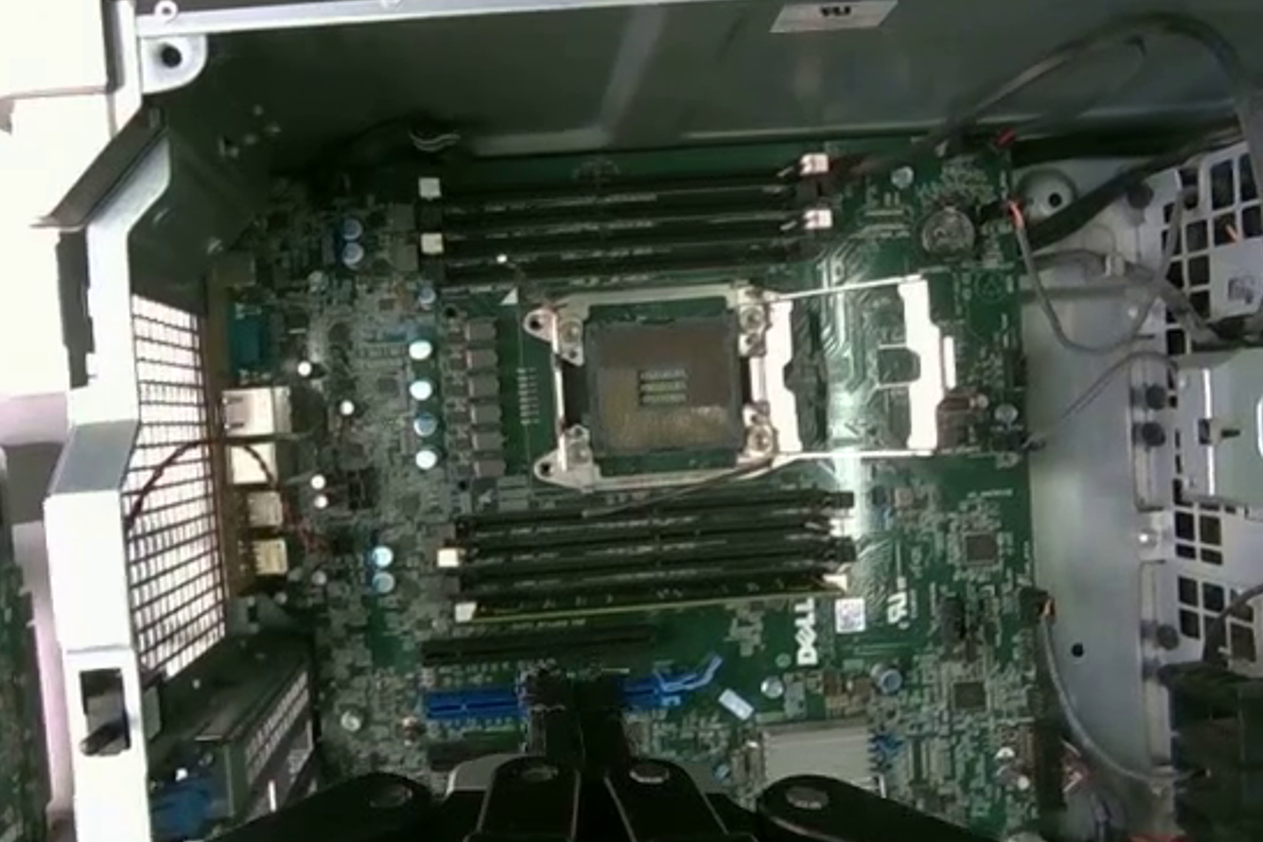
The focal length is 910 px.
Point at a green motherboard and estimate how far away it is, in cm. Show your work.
Position in the image: (662, 422)
Opposite edges: (250, 522), (1026, 483)
Apparent size = √((1026 − 250)² + (522 − 483)²) = 777 px
True size ≈ 29.9 cm
Distance = focal length × true size / apparent size = 910 × 29.9 / 777 = 35.0 cm
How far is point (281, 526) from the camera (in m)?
0.338
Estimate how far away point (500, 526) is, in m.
0.350
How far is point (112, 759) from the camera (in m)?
0.203
